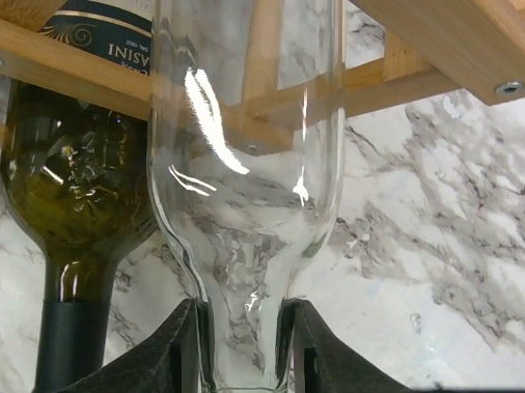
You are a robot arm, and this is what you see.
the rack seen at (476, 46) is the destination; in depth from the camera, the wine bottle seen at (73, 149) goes closer
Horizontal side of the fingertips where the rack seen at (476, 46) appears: right
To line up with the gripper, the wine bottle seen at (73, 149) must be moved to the right in this image.
